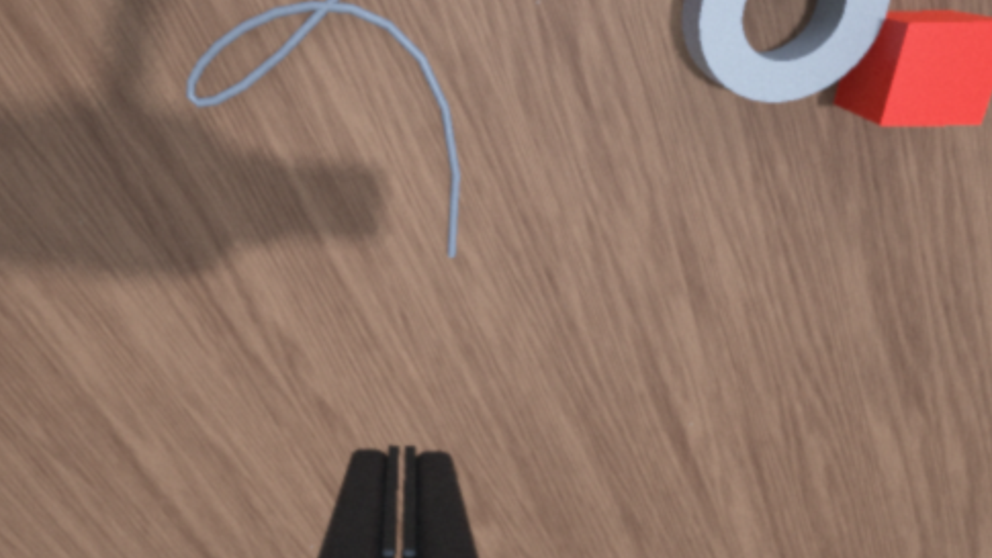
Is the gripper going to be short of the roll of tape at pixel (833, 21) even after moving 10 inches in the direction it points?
no
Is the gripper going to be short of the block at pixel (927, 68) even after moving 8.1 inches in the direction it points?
no
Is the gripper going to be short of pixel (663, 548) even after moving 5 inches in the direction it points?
yes
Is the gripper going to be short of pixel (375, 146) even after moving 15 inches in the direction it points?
no
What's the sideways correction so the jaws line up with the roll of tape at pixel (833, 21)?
138 millimetres right, more or less.
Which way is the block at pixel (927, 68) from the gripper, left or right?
Pretty sure it's right.
